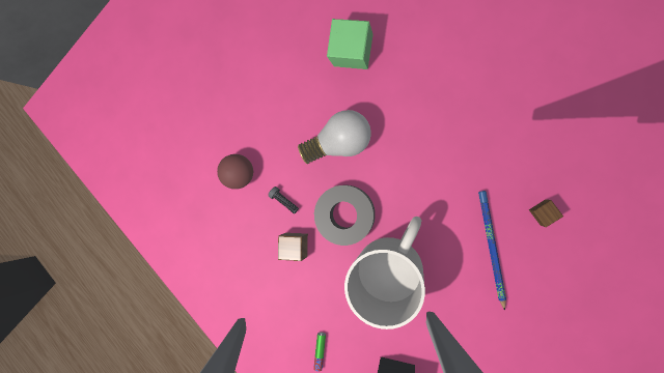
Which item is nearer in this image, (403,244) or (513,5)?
(403,244)

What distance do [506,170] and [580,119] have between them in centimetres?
9.0

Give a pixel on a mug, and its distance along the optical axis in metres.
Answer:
[387, 281], 0.451 metres

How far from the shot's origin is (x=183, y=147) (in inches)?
20.02

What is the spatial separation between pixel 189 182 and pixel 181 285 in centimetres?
13.6

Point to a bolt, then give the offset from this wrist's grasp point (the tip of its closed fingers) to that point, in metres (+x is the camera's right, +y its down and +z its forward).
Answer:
[282,200], offset (-0.061, -0.039, 0.309)

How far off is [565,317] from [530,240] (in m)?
0.089

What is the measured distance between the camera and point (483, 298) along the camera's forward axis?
433 millimetres

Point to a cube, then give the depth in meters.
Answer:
(546, 212), 0.400 meters

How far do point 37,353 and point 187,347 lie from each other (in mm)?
675

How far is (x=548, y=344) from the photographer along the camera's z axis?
0.420m

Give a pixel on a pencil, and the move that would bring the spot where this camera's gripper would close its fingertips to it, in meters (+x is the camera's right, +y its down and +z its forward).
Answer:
(493, 248), offset (0.174, 0.012, 0.262)

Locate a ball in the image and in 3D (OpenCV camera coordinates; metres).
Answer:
(234, 171), at (-0.112, -0.017, 0.449)

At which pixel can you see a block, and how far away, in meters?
(293, 247), 0.449 meters

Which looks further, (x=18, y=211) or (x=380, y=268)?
(x=18, y=211)

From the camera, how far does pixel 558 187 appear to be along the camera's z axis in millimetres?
415

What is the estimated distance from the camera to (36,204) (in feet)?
5.088

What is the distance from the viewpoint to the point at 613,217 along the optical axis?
405mm

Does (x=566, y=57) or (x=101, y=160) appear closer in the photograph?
(x=566, y=57)

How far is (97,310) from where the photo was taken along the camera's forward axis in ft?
4.919

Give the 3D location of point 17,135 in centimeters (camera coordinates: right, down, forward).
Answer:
(-127.1, -20.7, 156.6)

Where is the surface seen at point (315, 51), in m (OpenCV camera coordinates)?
(-0.019, -0.164, 0.469)

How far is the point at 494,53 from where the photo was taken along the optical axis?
1.399 feet
